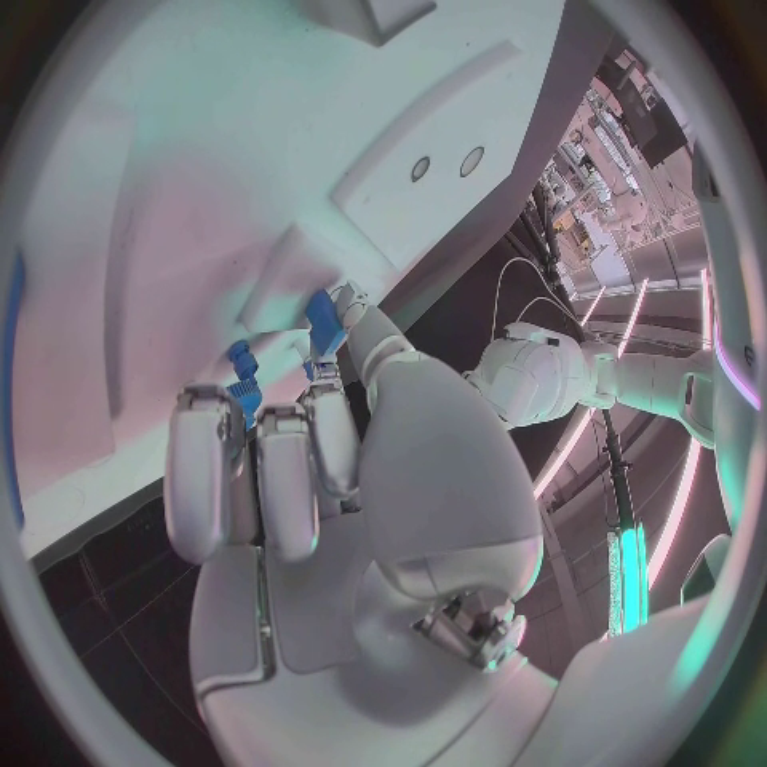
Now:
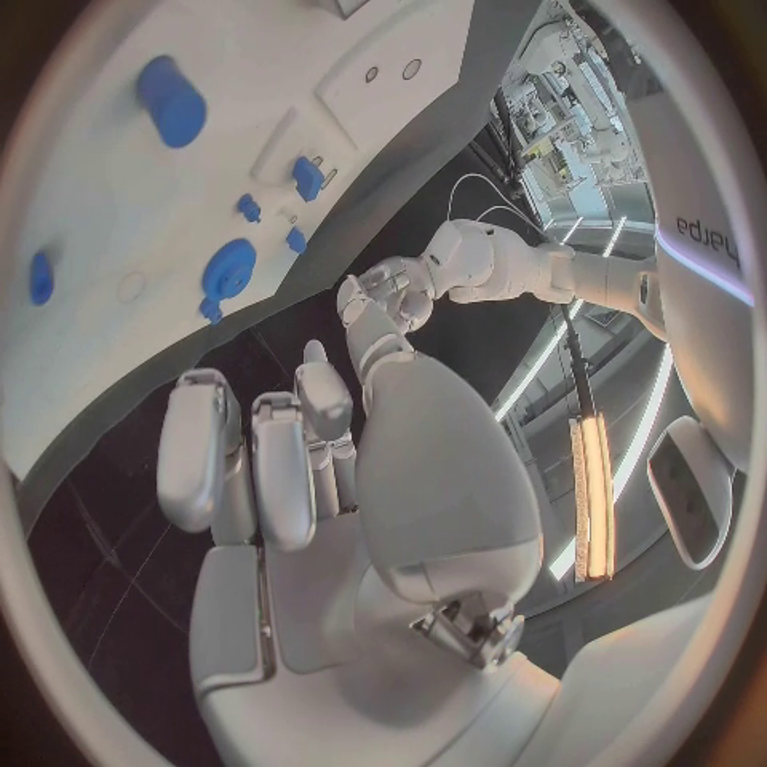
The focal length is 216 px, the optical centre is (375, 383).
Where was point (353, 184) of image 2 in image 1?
[385, 299]
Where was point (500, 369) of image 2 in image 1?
[530, 464]
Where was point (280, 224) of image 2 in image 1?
[293, 356]
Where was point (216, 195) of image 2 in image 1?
[189, 357]
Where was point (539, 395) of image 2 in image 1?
[568, 479]
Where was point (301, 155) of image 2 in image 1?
[311, 292]
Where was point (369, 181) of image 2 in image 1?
[404, 291]
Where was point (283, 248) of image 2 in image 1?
[300, 372]
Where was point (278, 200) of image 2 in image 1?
[287, 337]
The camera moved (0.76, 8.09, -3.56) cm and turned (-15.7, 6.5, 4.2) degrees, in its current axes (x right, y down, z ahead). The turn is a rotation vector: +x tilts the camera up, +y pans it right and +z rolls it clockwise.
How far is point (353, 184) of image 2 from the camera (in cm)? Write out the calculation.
Match in image 1: (385, 299)
Lens distortion: too large to triangulate
Depth ≈ 25.8 cm
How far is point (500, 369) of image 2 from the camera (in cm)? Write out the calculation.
Match in image 1: (530, 464)
Lens distortion: too large to triangulate
Depth ≈ 125.7 cm
